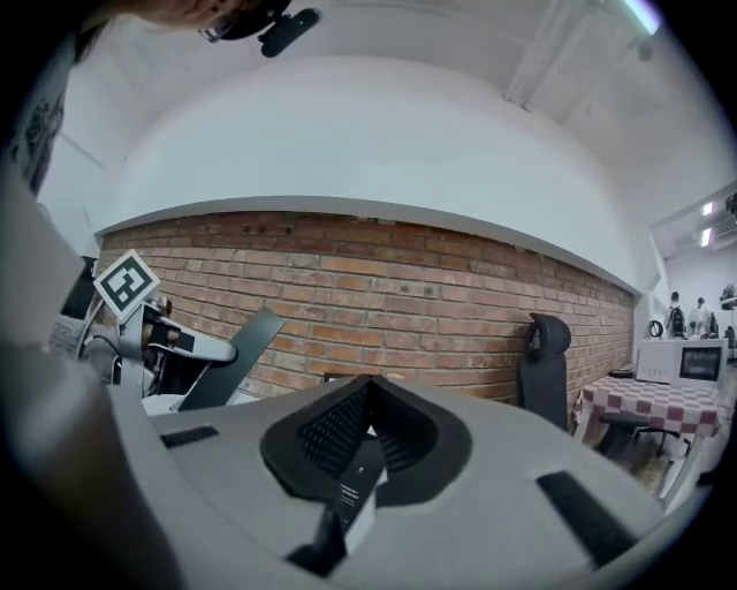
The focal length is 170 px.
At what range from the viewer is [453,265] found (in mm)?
594

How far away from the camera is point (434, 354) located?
0.544m

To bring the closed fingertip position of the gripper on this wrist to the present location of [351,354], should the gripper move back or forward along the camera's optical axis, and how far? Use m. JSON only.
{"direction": "forward", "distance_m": 0.428}

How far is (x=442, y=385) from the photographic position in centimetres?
52.5

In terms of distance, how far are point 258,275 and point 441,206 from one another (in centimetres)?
66.1

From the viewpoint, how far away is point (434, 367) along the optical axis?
1.759ft

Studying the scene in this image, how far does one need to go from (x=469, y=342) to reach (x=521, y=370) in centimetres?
19.6

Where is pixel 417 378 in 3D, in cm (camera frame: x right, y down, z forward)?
(15.1, 28.9, 52.7)

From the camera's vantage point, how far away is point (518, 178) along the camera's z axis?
1.714 ft

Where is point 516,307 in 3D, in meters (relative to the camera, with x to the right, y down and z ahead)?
(0.583, 0.065, 0.578)

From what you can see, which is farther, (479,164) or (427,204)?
(479,164)

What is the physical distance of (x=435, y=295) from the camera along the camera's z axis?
576mm

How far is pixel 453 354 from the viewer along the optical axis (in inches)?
21.46

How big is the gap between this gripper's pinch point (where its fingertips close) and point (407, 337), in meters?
0.470

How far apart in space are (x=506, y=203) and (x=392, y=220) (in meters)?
0.430

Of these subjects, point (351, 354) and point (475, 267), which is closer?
point (351, 354)

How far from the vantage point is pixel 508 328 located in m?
0.564

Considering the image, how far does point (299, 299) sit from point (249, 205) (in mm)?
396

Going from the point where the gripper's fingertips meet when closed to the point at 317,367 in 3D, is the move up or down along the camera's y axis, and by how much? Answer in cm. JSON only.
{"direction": "down", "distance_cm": 19.3}

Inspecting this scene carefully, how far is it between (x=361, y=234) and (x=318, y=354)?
435mm

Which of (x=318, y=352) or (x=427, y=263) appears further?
(x=427, y=263)

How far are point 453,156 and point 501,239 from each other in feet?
1.192

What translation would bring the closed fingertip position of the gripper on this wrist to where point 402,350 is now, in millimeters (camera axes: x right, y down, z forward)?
(108, 142, 437)

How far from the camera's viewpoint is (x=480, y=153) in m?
0.531

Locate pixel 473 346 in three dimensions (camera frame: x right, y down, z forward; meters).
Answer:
(0.364, 0.197, 0.551)
